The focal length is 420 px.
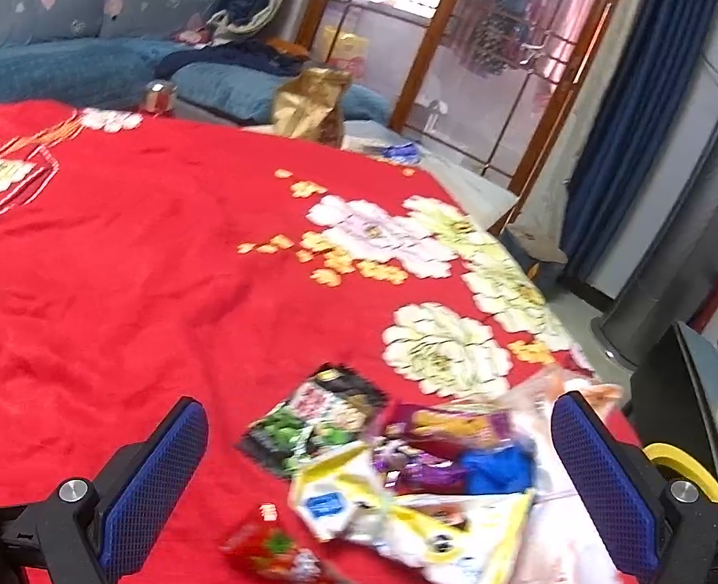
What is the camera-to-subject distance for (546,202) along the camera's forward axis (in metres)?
1.830

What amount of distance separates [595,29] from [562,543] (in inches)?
91.60

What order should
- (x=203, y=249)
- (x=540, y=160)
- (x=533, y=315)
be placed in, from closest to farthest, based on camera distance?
(x=203, y=249)
(x=533, y=315)
(x=540, y=160)

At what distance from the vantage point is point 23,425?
158 mm

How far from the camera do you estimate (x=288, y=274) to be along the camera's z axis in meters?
0.330

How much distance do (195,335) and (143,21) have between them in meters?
2.649

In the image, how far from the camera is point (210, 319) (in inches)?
10.33

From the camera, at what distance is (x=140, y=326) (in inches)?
9.30

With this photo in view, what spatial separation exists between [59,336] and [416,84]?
2368 mm

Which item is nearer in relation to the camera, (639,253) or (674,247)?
(674,247)

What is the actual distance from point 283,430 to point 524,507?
129 millimetres

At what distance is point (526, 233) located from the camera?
5.875 ft

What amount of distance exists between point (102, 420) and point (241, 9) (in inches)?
98.81

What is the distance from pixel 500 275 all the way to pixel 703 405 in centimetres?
76.2

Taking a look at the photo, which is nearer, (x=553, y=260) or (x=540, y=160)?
(x=553, y=260)

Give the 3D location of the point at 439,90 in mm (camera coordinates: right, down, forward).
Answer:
(455, -1155, 2211)

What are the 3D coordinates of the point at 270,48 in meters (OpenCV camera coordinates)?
(-0.494, -1.322, 2.006)

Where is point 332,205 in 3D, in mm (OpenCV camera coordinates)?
(-30, -98, 477)

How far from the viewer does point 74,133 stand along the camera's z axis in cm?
43.5

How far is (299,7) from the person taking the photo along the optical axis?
2.188 m

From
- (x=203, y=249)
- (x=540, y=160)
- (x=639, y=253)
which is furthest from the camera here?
(x=540, y=160)

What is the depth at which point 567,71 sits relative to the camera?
1793 mm

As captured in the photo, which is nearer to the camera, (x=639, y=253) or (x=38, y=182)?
(x=38, y=182)
